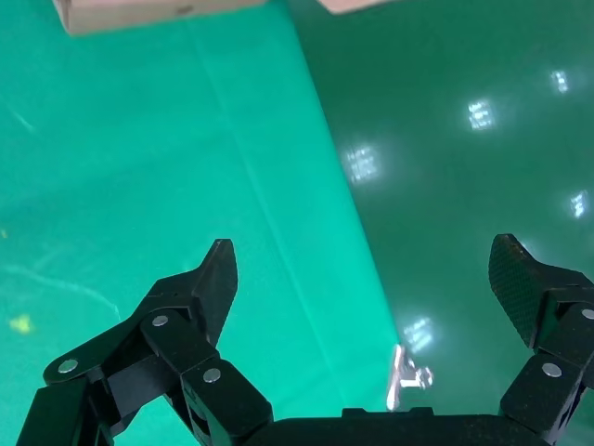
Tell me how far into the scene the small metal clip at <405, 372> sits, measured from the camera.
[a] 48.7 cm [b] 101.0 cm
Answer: [a] 48.7 cm
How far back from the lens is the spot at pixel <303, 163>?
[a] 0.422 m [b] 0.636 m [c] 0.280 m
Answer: [a] 0.422 m
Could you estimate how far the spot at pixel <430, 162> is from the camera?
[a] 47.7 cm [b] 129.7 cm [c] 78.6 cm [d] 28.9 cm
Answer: [a] 47.7 cm
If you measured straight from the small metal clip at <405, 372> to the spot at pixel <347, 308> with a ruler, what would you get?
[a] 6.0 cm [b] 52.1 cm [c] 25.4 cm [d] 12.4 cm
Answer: [d] 12.4 cm
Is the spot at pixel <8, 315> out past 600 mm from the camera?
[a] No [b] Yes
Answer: [a] No
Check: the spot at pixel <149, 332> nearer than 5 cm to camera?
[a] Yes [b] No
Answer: [b] No
